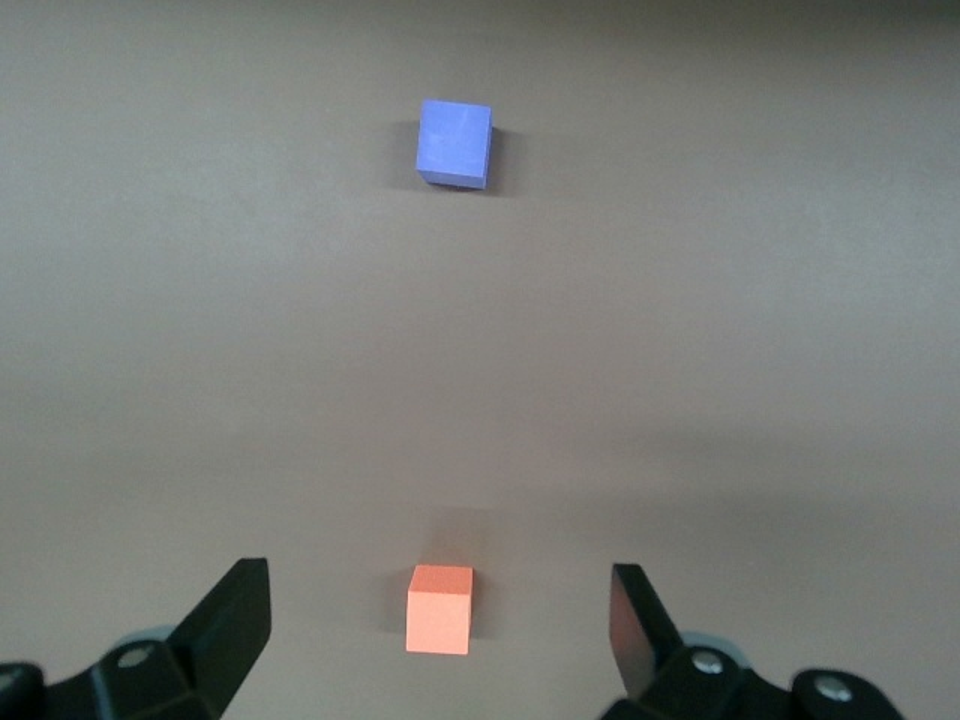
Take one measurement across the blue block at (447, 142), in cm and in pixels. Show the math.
Actual size ≈ 6.2 cm
Endpoints: (418, 140), (490, 147)
Apparent size = √((490 − 418)² + (147 − 140)²) = 72 px
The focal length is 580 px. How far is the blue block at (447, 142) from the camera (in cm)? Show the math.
Distance from the camera = focal length × actual size / apparent size = 580 × 6.2 / 72 = 49.9 cm
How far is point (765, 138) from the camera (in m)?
0.551
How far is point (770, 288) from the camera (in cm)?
56.9
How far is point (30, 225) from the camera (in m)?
0.575
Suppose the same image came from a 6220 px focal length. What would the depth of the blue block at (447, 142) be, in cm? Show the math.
Distance from the camera = focal length × actual size / apparent size = 6220 × 6.2 / 72 = 535.6 cm
